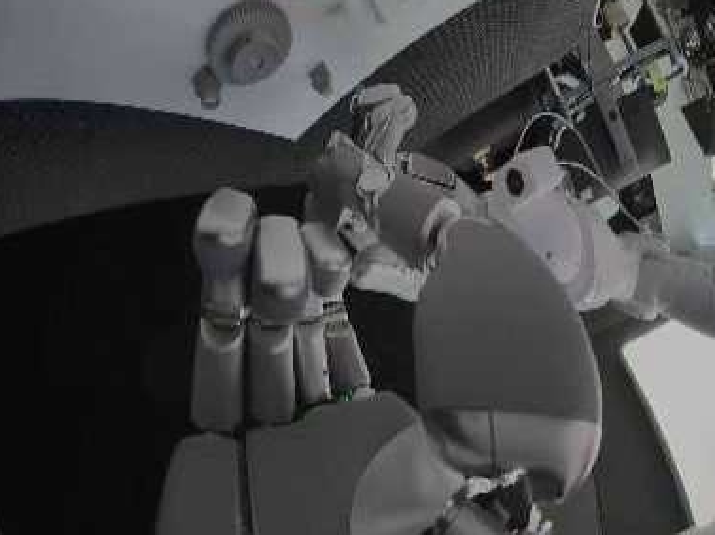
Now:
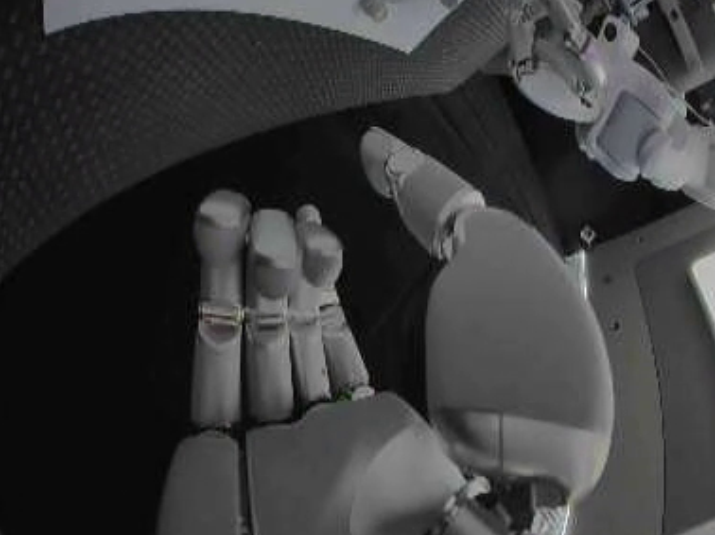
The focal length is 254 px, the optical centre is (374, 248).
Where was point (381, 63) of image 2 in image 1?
[258, 148]
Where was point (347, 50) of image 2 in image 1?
[201, 134]
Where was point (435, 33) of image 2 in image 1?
[328, 120]
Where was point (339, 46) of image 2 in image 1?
[188, 129]
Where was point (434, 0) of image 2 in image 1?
[306, 85]
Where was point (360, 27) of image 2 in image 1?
[208, 110]
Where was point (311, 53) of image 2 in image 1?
[152, 136]
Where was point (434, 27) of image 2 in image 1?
[323, 114]
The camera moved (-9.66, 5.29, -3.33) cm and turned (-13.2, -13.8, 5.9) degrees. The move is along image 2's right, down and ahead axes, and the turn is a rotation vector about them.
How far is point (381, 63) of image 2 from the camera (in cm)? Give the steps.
Match in image 1: (258, 148)
Lens distortion: too large to triangulate
Depth ≈ 32.0 cm
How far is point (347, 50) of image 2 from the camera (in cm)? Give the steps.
Match in image 1: (201, 134)
Lens distortion: too large to triangulate
Depth ≈ 24.6 cm
